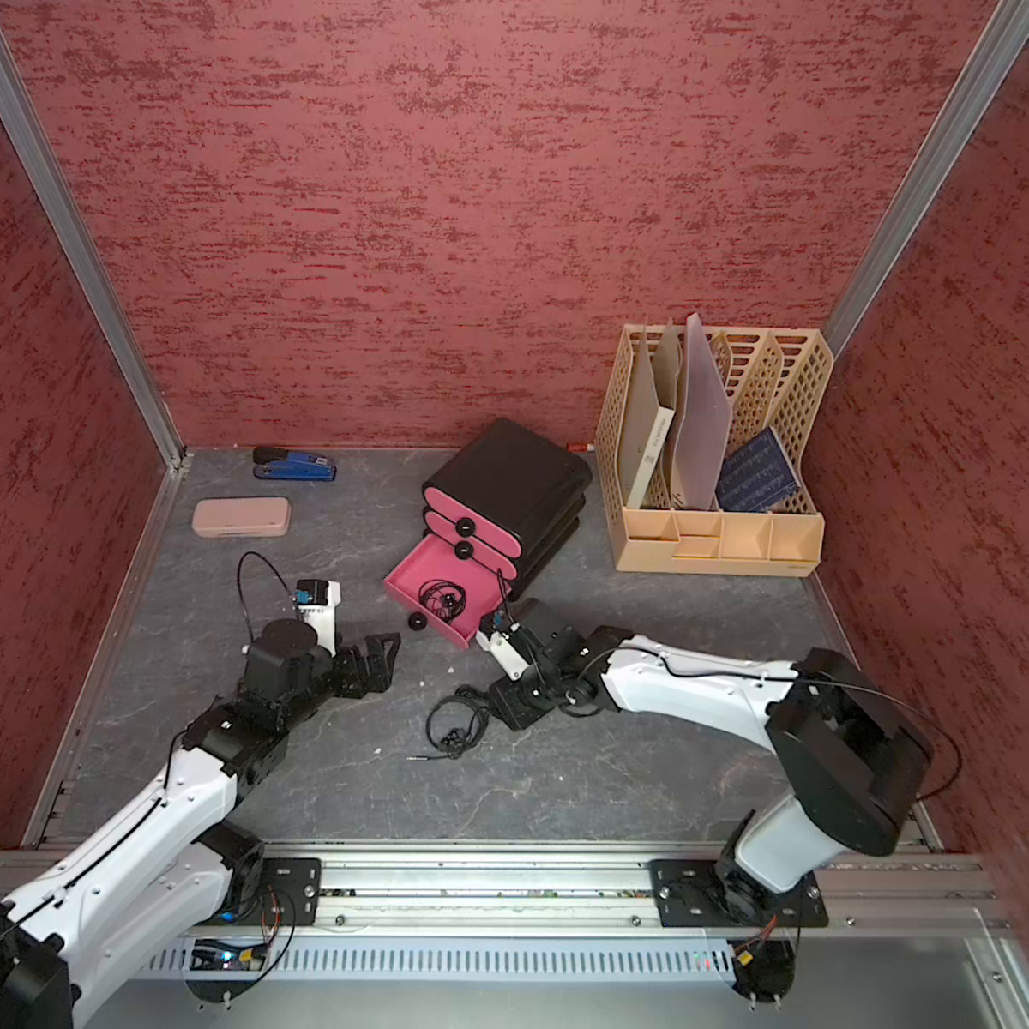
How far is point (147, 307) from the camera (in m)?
1.031
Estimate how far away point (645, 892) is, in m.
0.769
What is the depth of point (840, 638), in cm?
104.5
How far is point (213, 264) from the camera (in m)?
0.967
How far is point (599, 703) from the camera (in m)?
0.647
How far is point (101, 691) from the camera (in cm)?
94.4
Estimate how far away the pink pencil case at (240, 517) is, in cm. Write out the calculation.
Endpoints: (192, 517), (289, 517)
Real size ≈ 17.3 cm
Size in the image = 289 - 192 = 97 px
Focal length ≈ 620 px
Depth = focal length * real size / size in the image = 620 * 17.3 / 97 = 110.6 cm
